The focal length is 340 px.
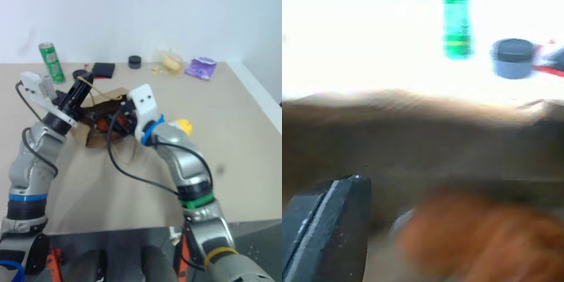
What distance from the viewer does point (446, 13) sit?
0.482m

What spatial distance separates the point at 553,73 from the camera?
445 millimetres

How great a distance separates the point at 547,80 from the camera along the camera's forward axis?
432 millimetres

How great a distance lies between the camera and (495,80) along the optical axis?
1.477ft

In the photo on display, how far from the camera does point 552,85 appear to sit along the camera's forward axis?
418 millimetres

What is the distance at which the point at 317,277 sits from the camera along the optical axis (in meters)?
0.060

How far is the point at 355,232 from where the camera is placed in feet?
0.268

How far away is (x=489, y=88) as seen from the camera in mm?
432

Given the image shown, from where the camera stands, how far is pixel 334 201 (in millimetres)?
74
